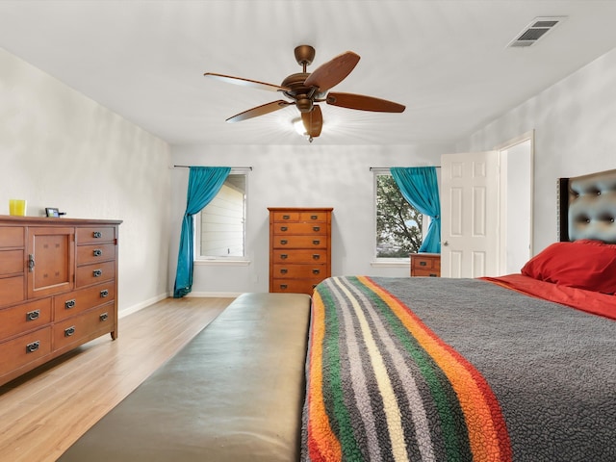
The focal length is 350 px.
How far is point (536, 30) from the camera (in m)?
2.229
